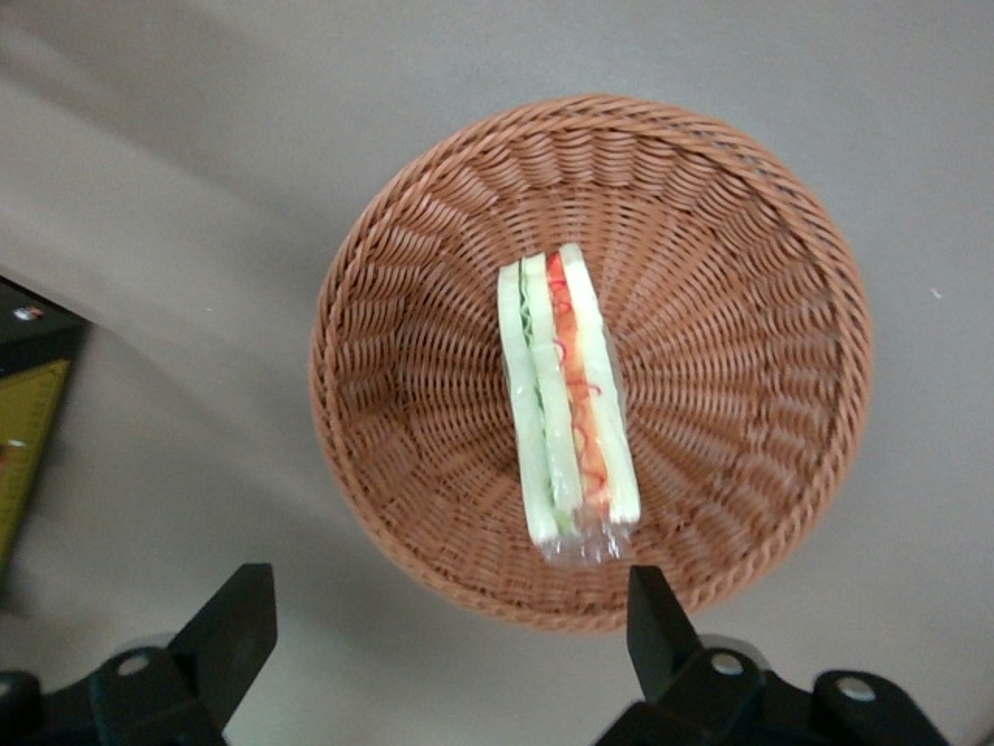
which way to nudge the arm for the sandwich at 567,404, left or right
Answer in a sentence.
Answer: From the hand's current position, the sandwich at 567,404 is to the right.
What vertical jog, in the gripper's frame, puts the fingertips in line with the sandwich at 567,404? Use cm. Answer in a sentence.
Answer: The tool-frame vertical offset from the gripper line to the sandwich at 567,404 comes out to 2cm up.
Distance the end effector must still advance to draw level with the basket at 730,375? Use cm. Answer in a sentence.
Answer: Only counting the approach direction, the basket at 730,375 is forward of the fingertip plane by 19cm.
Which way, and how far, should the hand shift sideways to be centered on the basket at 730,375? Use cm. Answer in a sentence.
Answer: In the left-right direction, the basket at 730,375 is displaced from the claw by 15cm right.
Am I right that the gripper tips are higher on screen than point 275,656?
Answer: Yes.
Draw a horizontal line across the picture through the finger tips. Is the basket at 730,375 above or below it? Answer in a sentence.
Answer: In the picture, the basket at 730,375 is above the finger tips.
